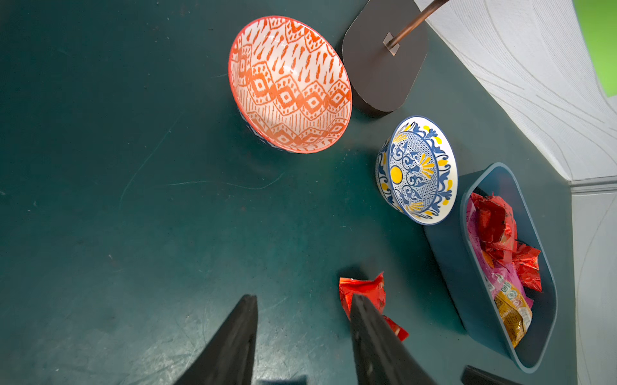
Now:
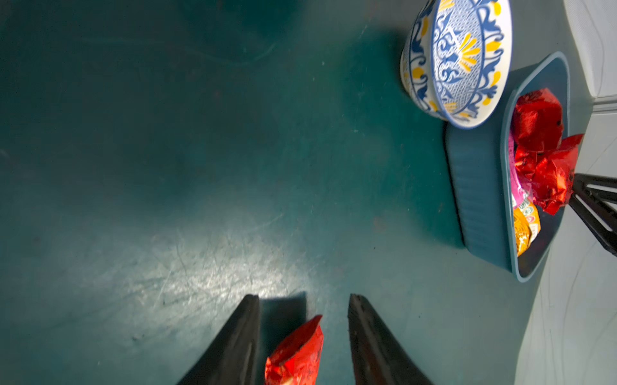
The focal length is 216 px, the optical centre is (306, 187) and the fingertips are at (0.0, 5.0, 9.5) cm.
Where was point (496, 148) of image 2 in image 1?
[461, 239]
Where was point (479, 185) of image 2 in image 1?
[459, 269]
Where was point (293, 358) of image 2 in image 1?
out of view
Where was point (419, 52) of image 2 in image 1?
[383, 174]
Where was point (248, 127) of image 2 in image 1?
[262, 230]
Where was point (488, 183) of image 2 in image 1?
[464, 269]
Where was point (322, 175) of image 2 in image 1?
[319, 263]
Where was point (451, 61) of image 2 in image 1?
[415, 171]
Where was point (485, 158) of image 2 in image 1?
[456, 246]
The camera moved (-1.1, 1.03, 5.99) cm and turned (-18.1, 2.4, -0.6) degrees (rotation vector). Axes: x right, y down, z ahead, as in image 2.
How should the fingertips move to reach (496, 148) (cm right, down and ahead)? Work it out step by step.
In image 1: (461, 239)
Lens distortion: small
Corrected for the turn = (461, 239) rotated by (18.1, -2.4, 0.6) degrees = (444, 171)
Shift in x = 444 - 496 = -52 px
Pixels from centre = 444 - 306 = 138 px
Depth = (focal length · move right - pixels from centre · move ahead) / shift = (216 · (-1.1) - 138 · 5.99) / (-52) = (-237.6 - 826.62) / (-52) = -1064.22 / (-52) = 20.5 cm
Right of the camera ≈ 18.1 cm
Down from the camera ≈ -3.5 cm
Offset = (right, down, depth) - fingertips = (18.1, -3.5, 20.5) - (0.0, 5.0, 9.5) = (18.1, -8.5, 11.0) cm
Between the fingers? no
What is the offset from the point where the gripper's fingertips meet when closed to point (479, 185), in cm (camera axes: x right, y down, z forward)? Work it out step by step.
In image 1: (459, 269)
Lens distortion: small
Corrected for the turn = (459, 269) rotated by (18.1, -2.4, 0.6) degrees = (436, 197)
Shift in x = 436 - 479 = -43 px
Pixels from centre = 436 - 306 = 130 px
Depth = (focal length · move right - pixels from centre · move ahead) / shift = (216 · (-1.1) - 130 · 5.99) / (-43) = (-237.6 - 778.7) / (-43) = -1016.3 / (-43) = 23.6 cm
Right of the camera = (x - centre x) · depth / focal length = (479 - 306) · 23.6 / 216 = 18.9 cm
Down from the camera = (y - centre y) · depth / focal length = (185 - 187) · 23.6 / 216 = -0.2 cm
Offset = (right, down, depth) - fingertips = (18.9, -0.2, 23.6) - (0.0, 5.0, 9.5) = (18.9, -5.2, 14.1) cm
Between the fingers? no
